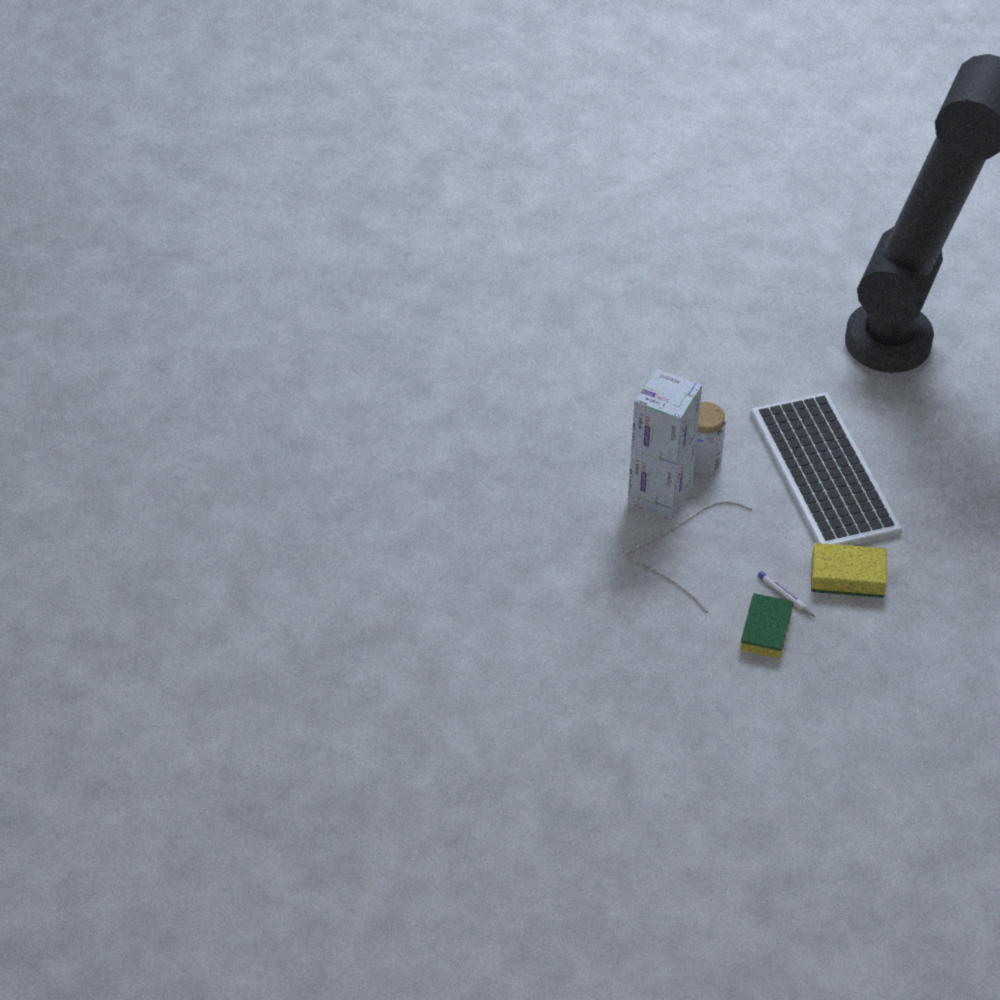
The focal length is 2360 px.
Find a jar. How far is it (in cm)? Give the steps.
Location: (709, 438)
Opposite edges: (707, 472), (714, 404)
Span in the image = sqrt((714 - 707)**2 + (472 - 404)**2) = 68 px
True span ~ 10.9 cm
Distance = focal length * true span / span in the image = 2360 * 10.9 / 68 = 378.3 cm
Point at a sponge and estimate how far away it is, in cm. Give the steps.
Location: (849, 570)
Opposite edges: (811, 567), (886, 573)
Span in the image = sqrt((886 - 811)**2 + (573 - 567)**2) = 75 px
True span ~ 10.9 cm
Distance = focal length * true span / span in the image = 2360 * 10.9 / 75 = 343.0 cm
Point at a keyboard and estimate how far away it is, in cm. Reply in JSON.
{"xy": [825, 471], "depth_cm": 360.6}
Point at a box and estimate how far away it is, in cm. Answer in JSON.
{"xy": [663, 444], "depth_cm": 344.9}
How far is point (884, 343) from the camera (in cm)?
376.4
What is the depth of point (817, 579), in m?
3.444
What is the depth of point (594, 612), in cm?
344.0
